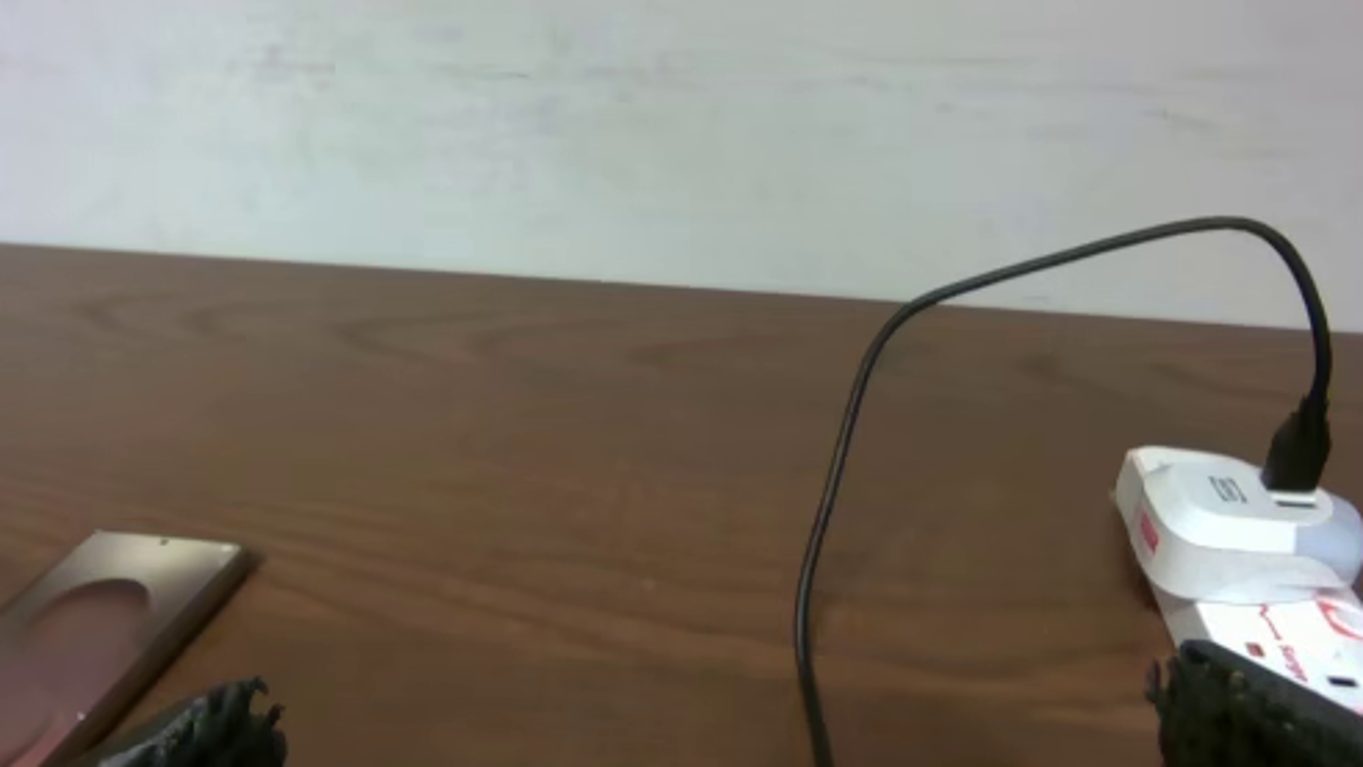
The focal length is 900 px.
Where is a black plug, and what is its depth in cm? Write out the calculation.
Location: (1303, 438)
Edges: (1285, 492), (1316, 400)
Size in the image = √((1316 − 1285)² + (492 − 400)²) = 97 px
Real size ≈ 3.4 cm
Depth = focal length × real size ÷ size in the image = 900 × 3.4 ÷ 97 = 31.5 cm
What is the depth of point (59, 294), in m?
0.63
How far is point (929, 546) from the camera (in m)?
0.39
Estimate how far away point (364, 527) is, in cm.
40.1
